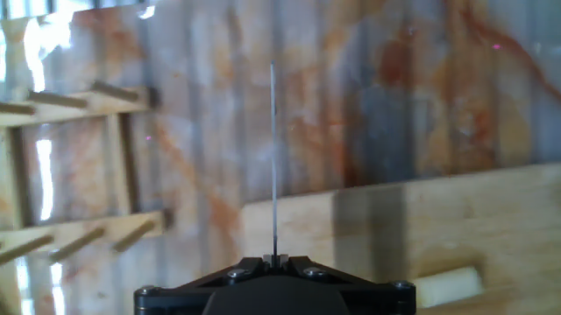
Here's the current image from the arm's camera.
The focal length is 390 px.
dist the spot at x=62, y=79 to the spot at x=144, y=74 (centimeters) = 7
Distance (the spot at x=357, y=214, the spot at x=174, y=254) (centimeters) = 17
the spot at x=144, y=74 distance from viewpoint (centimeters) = 36
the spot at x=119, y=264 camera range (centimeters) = 36
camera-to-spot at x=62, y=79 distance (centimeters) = 35
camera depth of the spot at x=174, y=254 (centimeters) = 37
